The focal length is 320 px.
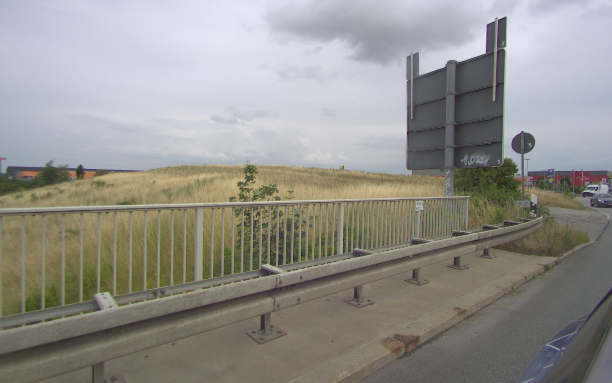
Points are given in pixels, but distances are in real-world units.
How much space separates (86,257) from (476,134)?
57.5ft

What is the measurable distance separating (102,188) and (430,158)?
128 ft

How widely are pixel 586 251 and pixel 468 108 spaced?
522cm

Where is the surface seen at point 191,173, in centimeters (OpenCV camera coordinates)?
(-1577, -199, 4499)

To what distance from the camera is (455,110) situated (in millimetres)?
10942

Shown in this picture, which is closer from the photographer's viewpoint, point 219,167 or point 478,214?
point 478,214

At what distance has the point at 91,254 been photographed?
1421 cm

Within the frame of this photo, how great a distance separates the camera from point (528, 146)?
29.8ft

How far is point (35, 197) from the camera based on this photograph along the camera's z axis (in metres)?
38.6

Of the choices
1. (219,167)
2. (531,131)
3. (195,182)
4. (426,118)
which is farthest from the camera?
(219,167)

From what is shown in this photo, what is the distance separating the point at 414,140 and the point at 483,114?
2709 mm

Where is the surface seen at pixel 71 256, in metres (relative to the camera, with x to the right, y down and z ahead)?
(-10.85, 3.13, 14.93)

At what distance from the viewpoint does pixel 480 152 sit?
1029 centimetres

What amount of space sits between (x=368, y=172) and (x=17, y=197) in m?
48.5

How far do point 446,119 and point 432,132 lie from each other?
0.65m

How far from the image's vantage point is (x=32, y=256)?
16.5 meters

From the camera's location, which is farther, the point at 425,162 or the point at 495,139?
the point at 425,162

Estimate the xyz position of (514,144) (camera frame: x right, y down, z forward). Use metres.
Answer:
(6.29, -1.22, 9.36)

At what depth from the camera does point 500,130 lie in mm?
9725

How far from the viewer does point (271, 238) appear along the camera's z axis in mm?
10806

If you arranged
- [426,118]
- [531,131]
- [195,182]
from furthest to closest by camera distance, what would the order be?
[195,182], [426,118], [531,131]

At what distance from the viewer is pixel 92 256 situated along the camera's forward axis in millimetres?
14093

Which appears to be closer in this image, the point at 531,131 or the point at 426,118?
the point at 531,131
